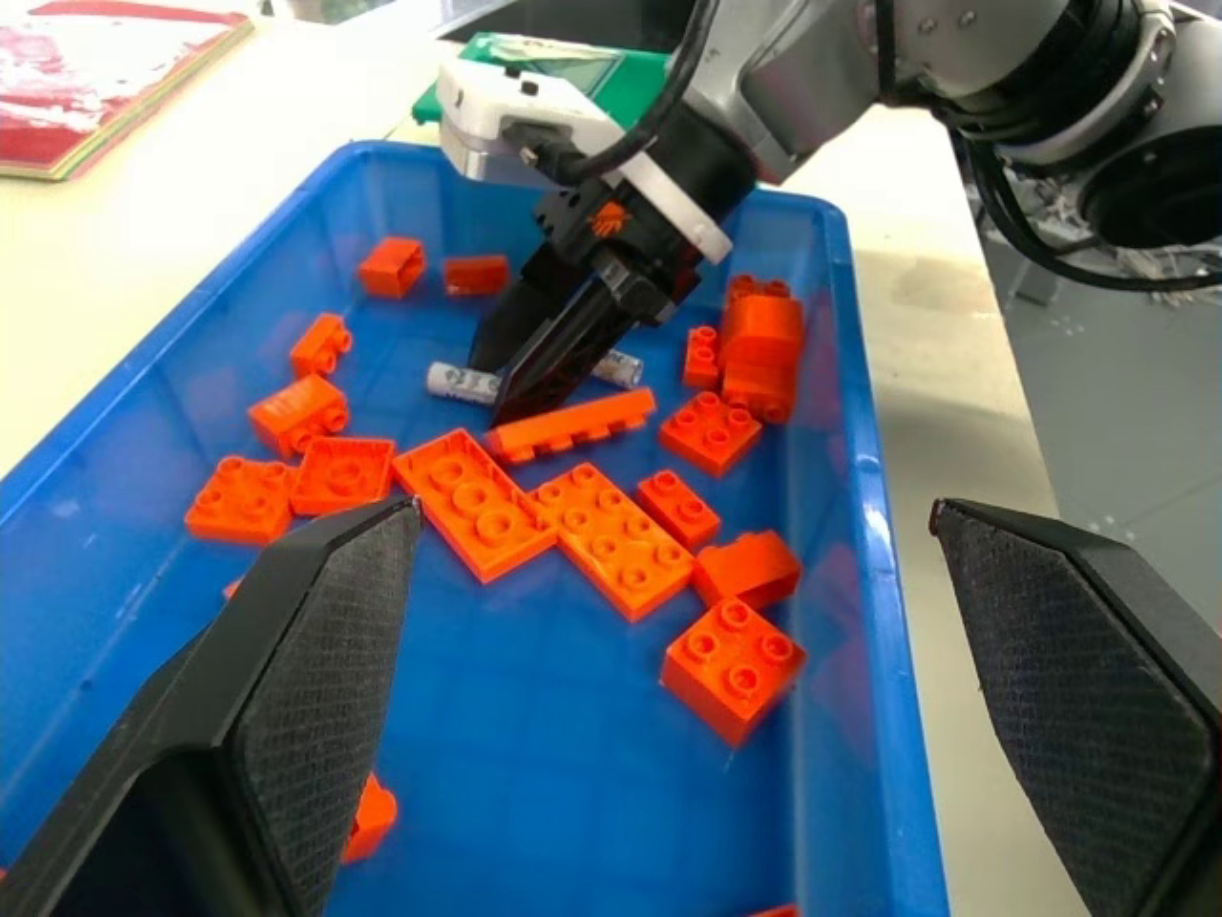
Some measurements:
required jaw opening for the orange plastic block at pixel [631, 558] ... 2.8 cm
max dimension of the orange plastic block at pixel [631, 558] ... 5.8 cm
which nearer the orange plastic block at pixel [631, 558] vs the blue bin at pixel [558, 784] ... the blue bin
